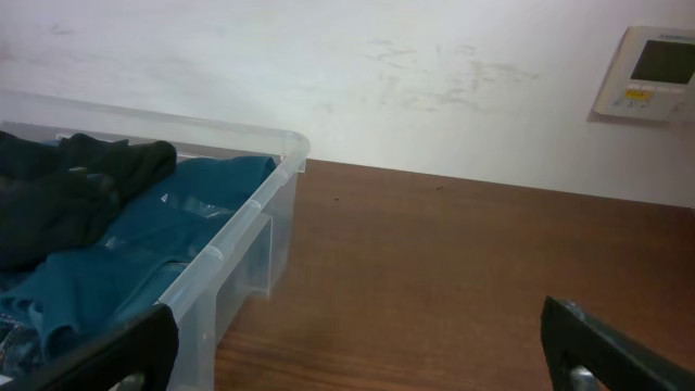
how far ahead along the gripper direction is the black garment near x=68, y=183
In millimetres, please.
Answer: Approx. 154 mm.
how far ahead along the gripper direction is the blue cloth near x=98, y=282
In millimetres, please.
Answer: Approx. 92 mm.
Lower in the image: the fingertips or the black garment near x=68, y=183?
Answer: The fingertips.
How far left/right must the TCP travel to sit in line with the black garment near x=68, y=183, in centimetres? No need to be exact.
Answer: Left by 20 cm.
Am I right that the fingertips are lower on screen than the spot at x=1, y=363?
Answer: No.
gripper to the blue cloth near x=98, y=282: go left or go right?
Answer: Left.
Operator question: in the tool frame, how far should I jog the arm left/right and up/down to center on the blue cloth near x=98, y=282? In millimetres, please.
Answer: Left by 145 mm; down by 61 mm.
